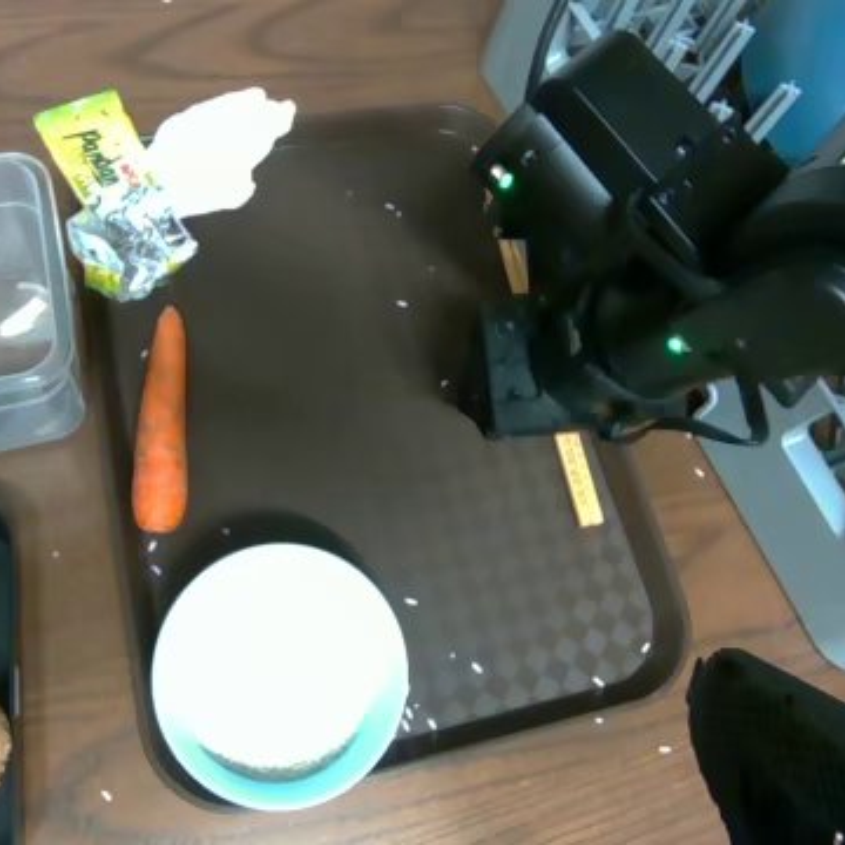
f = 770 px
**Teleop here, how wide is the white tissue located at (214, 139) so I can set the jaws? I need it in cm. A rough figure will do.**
7cm.

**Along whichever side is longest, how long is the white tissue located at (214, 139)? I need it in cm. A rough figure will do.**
10cm.

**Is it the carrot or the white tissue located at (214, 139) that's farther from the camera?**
The white tissue.

